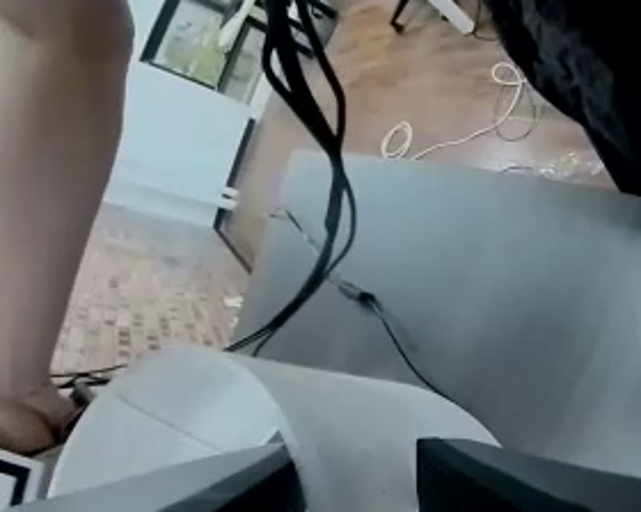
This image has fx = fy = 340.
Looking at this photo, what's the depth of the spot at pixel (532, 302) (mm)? I'd say 310 mm.
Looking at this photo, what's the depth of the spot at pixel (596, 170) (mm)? I'd say 828 mm.
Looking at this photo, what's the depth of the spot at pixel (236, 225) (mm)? I'd say 3158 mm.
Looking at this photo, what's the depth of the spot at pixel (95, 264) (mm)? I'd say 1760 mm.
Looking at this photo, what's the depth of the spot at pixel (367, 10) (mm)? I'd say 2167 mm.
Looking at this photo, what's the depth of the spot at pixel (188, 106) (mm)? I'd say 3021 mm.
